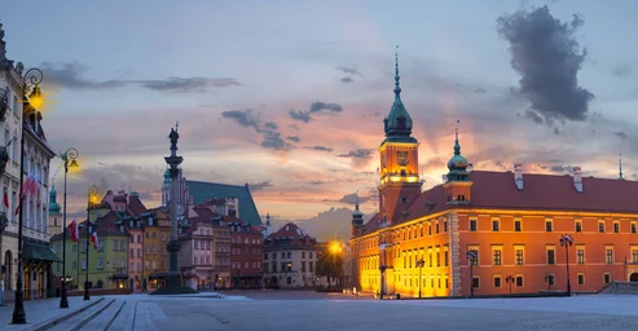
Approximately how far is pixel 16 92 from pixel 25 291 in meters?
14.1

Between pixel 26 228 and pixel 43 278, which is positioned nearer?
pixel 26 228

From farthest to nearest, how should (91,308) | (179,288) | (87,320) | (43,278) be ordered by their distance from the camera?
1. (179,288)
2. (43,278)
3. (91,308)
4. (87,320)

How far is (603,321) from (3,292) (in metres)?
31.5

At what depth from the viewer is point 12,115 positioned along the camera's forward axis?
152 feet

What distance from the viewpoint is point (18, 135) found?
4800cm

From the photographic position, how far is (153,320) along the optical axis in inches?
1339

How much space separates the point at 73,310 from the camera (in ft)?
114

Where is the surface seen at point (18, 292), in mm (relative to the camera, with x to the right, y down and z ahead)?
(-9595, 4074, 24747)

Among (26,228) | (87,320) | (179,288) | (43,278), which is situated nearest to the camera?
(87,320)

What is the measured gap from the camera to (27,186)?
35.4 m

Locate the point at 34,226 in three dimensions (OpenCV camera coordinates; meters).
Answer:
(-20.31, 4.39, 55.24)

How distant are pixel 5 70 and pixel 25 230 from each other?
38.5ft

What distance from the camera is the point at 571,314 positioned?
109ft

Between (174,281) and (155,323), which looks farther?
(174,281)

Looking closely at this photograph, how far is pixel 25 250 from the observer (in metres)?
49.4

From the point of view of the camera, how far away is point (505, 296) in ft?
238

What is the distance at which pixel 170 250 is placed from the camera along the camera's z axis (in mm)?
74654

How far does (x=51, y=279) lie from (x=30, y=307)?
75.5 feet

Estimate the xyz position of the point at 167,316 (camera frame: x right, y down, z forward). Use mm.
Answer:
(-7413, 7382, 37816)

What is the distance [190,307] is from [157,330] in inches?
886

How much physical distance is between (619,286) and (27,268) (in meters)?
51.5

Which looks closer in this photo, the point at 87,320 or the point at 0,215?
the point at 87,320
